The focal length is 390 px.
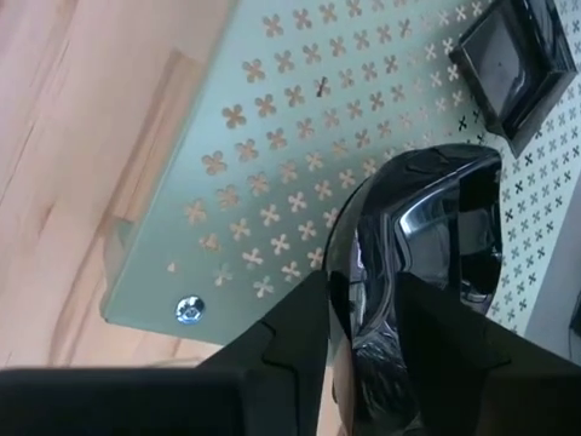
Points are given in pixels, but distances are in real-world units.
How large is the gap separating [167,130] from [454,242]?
0.187 metres

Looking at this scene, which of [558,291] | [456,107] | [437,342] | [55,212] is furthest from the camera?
[558,291]

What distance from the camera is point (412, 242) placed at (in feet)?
0.364

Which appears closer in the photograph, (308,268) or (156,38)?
(308,268)

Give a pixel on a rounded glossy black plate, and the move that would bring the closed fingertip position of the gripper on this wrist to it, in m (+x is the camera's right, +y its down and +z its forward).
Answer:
(421, 236), offset (0.019, -0.014, 0.007)

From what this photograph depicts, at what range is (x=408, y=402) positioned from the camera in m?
0.100

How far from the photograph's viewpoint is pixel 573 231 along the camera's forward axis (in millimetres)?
1903

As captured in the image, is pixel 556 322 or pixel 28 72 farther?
pixel 556 322

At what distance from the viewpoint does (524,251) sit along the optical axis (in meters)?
0.201

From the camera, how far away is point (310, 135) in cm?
14.0

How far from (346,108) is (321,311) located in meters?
0.089

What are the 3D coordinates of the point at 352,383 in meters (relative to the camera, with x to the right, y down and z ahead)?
(0.017, 0.044, 0.102)

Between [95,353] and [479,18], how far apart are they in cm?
27.4

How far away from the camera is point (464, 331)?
6.8cm

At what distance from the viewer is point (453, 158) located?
121 mm

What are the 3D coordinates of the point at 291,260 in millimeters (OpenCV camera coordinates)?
(1, 15, 141)

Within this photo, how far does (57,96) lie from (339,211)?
17.2 centimetres

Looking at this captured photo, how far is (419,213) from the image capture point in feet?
0.365
